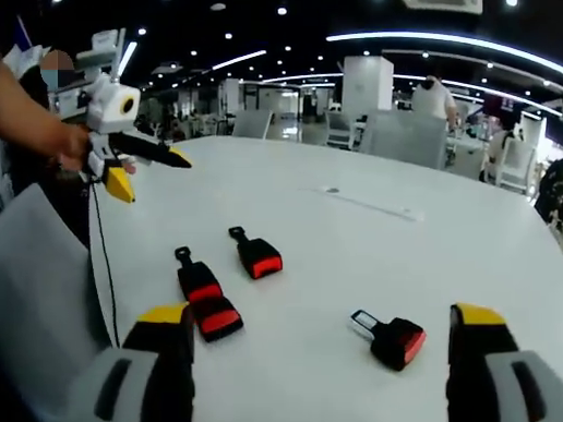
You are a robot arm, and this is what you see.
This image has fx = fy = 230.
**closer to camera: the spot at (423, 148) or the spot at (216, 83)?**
the spot at (423, 148)

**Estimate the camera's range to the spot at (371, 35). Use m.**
3.299 meters

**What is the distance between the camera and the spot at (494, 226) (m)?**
0.406 meters

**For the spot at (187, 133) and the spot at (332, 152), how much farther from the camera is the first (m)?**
4.679 meters

